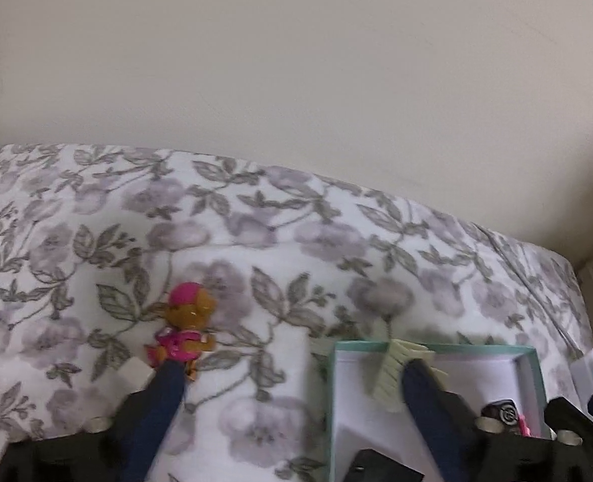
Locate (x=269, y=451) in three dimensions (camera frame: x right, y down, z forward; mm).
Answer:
(-19, 151, 185)

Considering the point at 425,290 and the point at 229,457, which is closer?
the point at 229,457

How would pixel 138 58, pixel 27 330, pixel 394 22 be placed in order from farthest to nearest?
1. pixel 138 58
2. pixel 394 22
3. pixel 27 330

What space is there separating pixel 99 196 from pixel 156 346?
21.6cm

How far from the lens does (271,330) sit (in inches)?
9.82

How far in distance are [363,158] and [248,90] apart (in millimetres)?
165

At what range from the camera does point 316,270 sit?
0.967 feet

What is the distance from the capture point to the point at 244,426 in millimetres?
195

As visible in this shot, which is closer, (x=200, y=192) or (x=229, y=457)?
(x=229, y=457)

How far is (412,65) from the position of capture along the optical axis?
0.957ft

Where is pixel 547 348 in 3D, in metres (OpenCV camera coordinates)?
(0.321, 0.122, 0.277)

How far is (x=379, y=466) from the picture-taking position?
0.529ft

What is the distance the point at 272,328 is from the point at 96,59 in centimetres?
43.1

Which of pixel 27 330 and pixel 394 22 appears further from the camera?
pixel 394 22

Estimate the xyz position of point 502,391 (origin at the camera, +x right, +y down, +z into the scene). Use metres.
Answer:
(0.211, 0.143, 0.234)

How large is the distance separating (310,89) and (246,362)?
296 mm

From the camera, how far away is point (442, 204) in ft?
1.311

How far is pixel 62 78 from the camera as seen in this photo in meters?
0.328

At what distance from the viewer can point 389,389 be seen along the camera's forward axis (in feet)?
0.697

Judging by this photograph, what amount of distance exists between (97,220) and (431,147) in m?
0.407

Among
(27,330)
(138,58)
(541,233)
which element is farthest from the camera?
(541,233)

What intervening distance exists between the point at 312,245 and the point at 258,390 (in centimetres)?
15.3

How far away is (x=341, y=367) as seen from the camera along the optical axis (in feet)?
0.769
